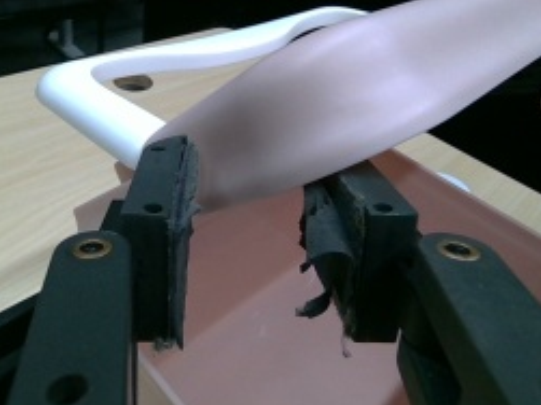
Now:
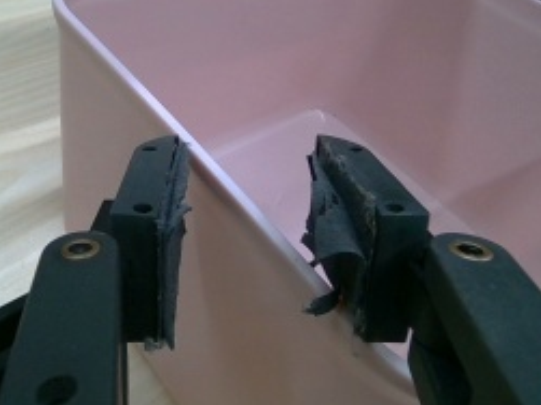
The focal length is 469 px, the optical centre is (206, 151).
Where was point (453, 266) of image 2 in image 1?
on the gripper
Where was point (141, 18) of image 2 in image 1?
hidden
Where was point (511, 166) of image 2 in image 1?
hidden
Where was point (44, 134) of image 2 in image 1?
hidden
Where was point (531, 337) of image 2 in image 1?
on the gripper
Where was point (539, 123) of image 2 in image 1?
hidden
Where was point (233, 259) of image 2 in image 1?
out of view
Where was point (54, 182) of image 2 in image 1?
hidden
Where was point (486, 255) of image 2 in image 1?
on the gripper
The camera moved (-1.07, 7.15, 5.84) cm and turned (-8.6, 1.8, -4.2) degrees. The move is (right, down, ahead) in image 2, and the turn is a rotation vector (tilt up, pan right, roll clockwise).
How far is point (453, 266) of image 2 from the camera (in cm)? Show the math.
In image 1: it moves with the camera, so can't triangulate
Depth ~ 6.6 cm
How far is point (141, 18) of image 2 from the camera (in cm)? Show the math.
In image 1: hidden, so can't triangulate
Depth ~ 19.3 cm
